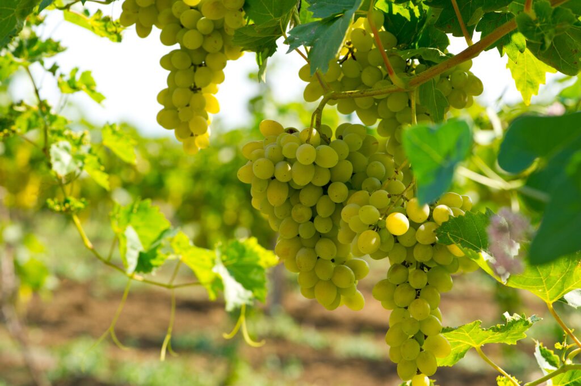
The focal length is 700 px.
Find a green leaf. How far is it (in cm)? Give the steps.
Location: (485, 335)
Edges: (437, 361), (539, 319)
Span in the image = √((539 - 437)² + (361 - 319)²) = 110 px
Real span ≈ 10.5 cm
Distance = focal length × real span / span in the image = 700 × 10.5 / 110 = 66.8 cm
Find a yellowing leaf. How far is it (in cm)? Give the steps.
Location: (528, 73)
Edges: (525, 49), (530, 102)
Span in the image = √((530 - 525)² + (102 - 49)²) = 53 px
Real span ≈ 5.5 cm
Distance = focal length × real span / span in the image = 700 × 5.5 / 53 = 72.6 cm
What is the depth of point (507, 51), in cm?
68.6
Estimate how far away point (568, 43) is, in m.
0.63
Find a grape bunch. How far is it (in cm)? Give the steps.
Location: (375, 76)
Edges: (302, 67), (480, 93)
Span in the image = √((480 - 302)² + (93 - 67)²) = 180 px
Real span ≈ 17.4 cm
Distance = focal length × real span / span in the image = 700 × 17.4 / 180 = 67.7 cm
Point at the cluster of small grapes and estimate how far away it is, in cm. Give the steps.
Location: (315, 202)
Edges: (303, 130), (332, 308)
Span in the image = √((332 - 303)² + (308 - 130)²) = 180 px
Real span ≈ 16.6 cm
Distance = focal length × real span / span in the image = 700 × 16.6 / 180 = 64.6 cm
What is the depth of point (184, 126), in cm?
74.9
